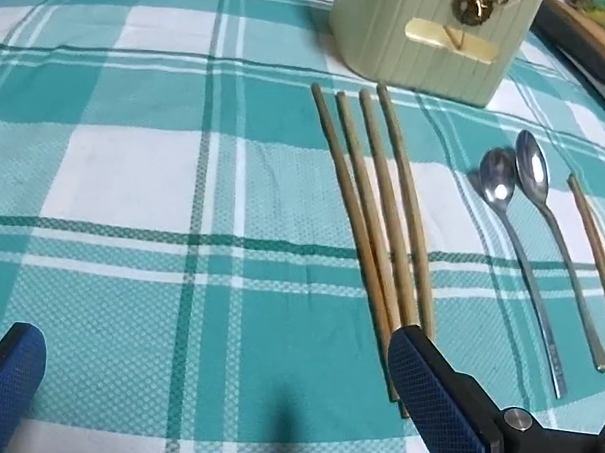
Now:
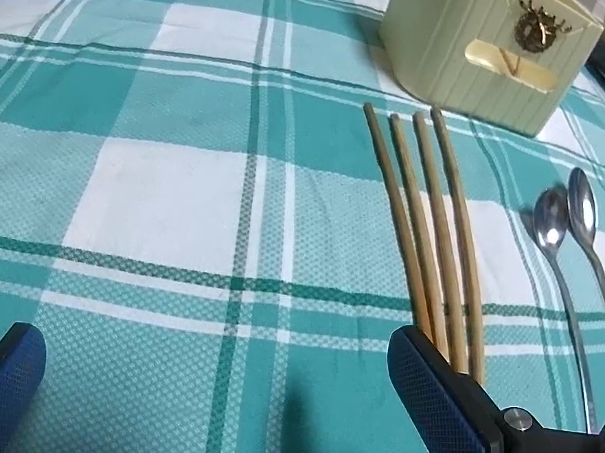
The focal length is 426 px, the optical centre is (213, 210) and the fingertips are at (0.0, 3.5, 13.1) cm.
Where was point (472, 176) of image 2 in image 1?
[417, 142]
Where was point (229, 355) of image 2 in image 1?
[189, 300]
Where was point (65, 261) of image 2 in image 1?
[42, 229]
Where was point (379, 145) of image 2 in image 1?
[325, 118]
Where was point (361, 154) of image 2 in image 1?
[308, 127]
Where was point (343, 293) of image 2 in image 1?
[291, 245]
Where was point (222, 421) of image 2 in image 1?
[184, 356]
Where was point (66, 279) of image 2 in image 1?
[44, 243]
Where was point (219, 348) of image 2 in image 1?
[179, 294]
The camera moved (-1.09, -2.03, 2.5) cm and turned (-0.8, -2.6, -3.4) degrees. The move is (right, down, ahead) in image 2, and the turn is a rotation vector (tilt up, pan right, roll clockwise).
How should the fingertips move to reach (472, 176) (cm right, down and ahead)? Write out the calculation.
Match in image 1: (417, 142)
Lens distortion: large, but it has little effect on this depth
Corrected for the turn = (417, 142) rotated by (0.8, 2.6, 3.4) degrees = (446, 147)
Parallax in y = 147 - 176 = -29 px
Pixels from centre = 147 - 210 = -63 px
Depth = (focal length · move down - pixels from centre · move ahead) / parallax = (426 · (-2.03) - (-63) · 2.5) / (-29) = (-864.78 - (-157.5)) / (-29) = -707.28 / (-29) = 24.4 cm
Right of the camera ≈ 17.1 cm
Down from the camera ≈ -2.3 cm
From the fingertips = (right, down, depth) - fingertips = (17.1, -2.3, 24.4) - (0.0, 3.5, 13.1) = (17.1, -5.8, 11.3) cm
Between the fingers? no
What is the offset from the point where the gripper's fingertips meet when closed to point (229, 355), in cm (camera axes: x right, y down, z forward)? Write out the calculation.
Match in image 1: (189, 300)
Lens distortion: too large to triangulate
Depth ≈ 16.0 cm
Right of the camera ≈ 0.6 cm
Down from the camera ≈ 5.7 cm
From the fingertips = (right, down, depth) - fingertips = (0.6, 5.7, 16.0) - (0.0, 3.5, 13.1) = (0.6, 2.2, 2.9) cm
Between the fingers? no
